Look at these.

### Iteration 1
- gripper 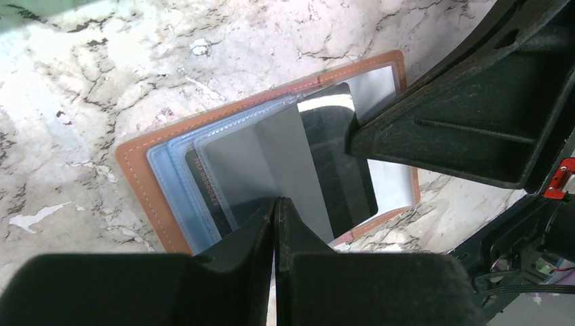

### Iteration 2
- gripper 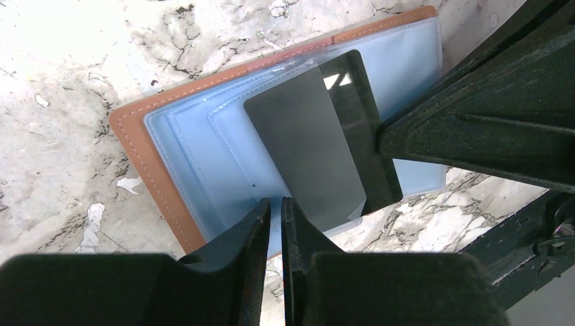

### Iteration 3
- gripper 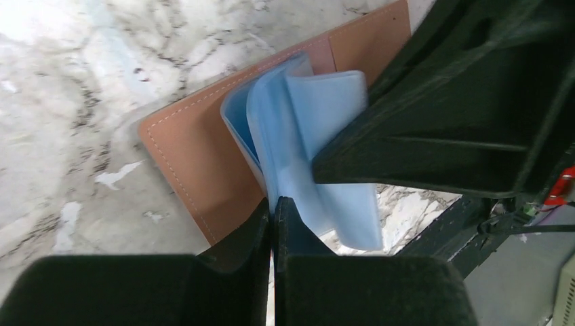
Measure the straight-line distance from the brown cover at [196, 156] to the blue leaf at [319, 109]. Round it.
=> Just about 0.06 metres.
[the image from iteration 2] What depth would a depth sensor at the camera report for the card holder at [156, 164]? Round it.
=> Close to 0.13 metres.
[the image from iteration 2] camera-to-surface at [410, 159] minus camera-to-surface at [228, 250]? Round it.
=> Depth difference is 0.06 metres.
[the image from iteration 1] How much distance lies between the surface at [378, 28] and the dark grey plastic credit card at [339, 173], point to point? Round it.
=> Looks like 0.08 metres.
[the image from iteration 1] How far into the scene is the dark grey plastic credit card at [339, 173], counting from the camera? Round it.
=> Its depth is about 0.17 metres.
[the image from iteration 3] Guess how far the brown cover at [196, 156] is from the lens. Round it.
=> 0.13 metres, roughly.
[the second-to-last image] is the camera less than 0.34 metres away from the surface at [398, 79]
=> yes
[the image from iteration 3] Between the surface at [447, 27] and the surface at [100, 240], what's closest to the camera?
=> The surface at [447, 27] is closer.
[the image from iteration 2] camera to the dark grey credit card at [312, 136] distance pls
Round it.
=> It's about 0.14 metres away.
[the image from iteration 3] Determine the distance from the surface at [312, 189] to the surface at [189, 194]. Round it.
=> ~0.06 metres
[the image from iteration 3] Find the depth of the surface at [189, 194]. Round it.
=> The depth is 0.14 metres.
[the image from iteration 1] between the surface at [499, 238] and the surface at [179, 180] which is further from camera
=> The surface at [499, 238], it's more distant.
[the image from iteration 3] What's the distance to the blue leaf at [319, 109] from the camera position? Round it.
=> I'd estimate 0.12 metres.
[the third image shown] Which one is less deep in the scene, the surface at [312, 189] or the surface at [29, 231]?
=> The surface at [29, 231] is in front.
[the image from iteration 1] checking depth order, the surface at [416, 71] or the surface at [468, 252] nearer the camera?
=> Pretty sure it's the surface at [416, 71].
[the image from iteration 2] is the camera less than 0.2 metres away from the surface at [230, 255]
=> yes
